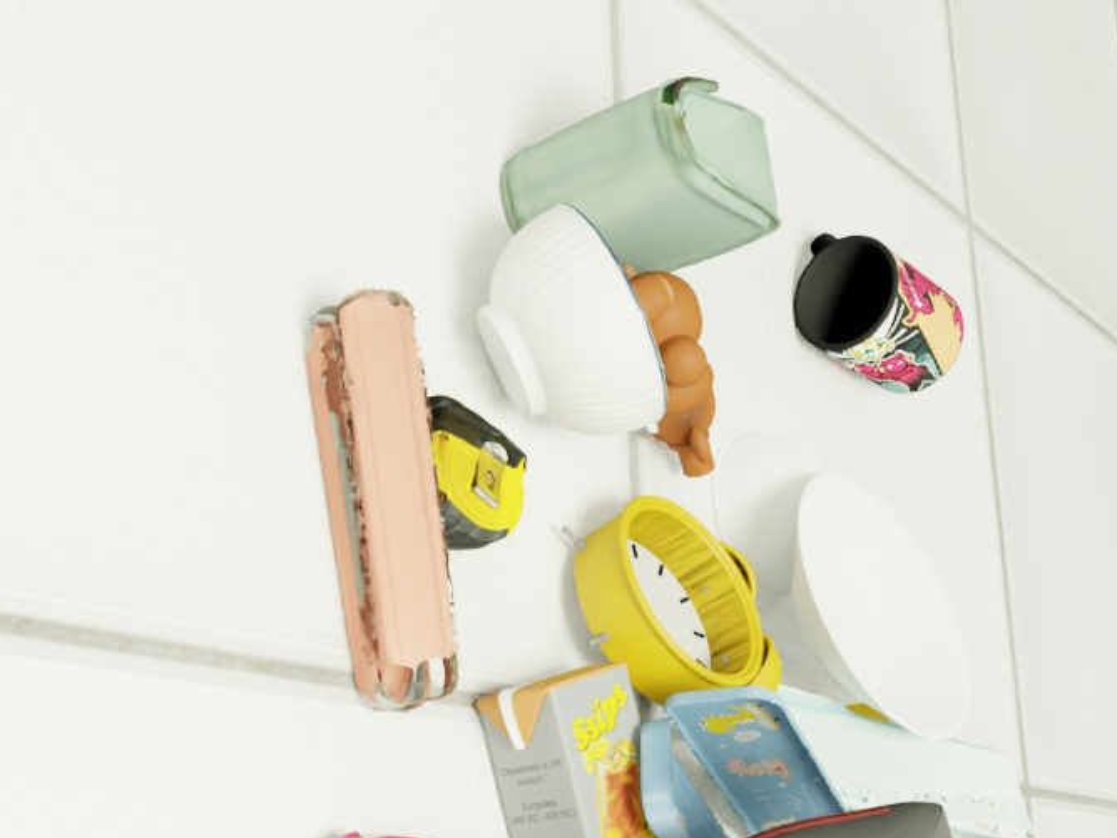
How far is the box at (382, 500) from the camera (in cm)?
68.4
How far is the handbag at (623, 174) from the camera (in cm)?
82.4
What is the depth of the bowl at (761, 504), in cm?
96.5
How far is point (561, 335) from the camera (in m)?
0.735
